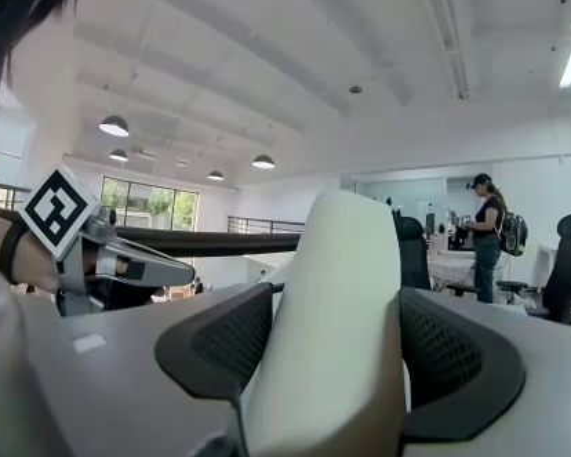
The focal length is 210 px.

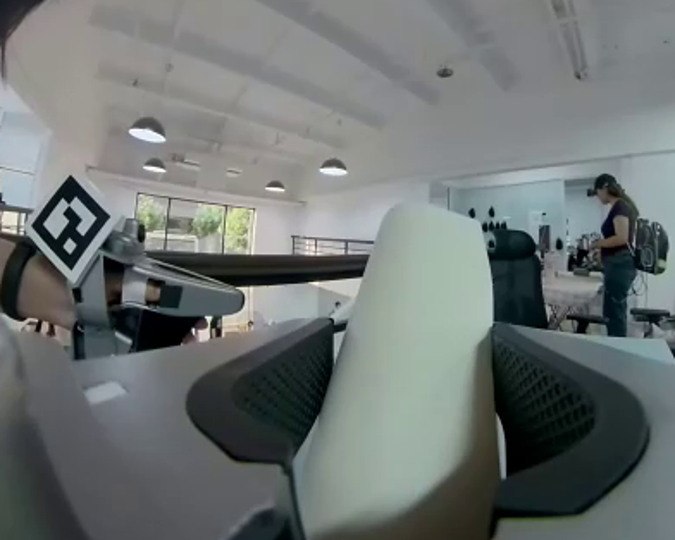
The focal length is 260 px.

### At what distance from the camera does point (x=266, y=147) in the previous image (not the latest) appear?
5.73 m

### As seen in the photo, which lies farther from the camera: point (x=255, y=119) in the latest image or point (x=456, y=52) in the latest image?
point (x=255, y=119) in the latest image

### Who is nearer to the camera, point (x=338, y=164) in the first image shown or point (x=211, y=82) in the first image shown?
point (x=211, y=82) in the first image shown

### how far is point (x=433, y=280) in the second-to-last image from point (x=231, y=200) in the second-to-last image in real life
6.51 m

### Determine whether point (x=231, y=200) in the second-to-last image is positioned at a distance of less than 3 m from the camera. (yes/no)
no

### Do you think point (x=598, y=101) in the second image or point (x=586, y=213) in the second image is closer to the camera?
point (x=598, y=101) in the second image

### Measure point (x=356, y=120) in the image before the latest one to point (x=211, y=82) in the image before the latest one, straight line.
3.08 m

